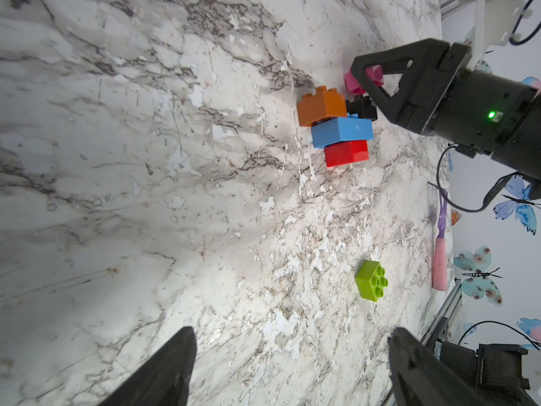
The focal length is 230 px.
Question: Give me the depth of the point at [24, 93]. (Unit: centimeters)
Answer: The depth is 10.6 cm.

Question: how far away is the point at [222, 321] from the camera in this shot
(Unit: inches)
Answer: Roughly 6.2 in from the viewpoint.

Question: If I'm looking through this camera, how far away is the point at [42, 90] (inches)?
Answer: 4.3 in or so.

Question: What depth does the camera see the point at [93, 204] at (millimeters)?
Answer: I'd say 118 mm.

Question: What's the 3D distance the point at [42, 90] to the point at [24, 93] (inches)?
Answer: Roughly 0.2 in.

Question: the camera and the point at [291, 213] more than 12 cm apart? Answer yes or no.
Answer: Yes

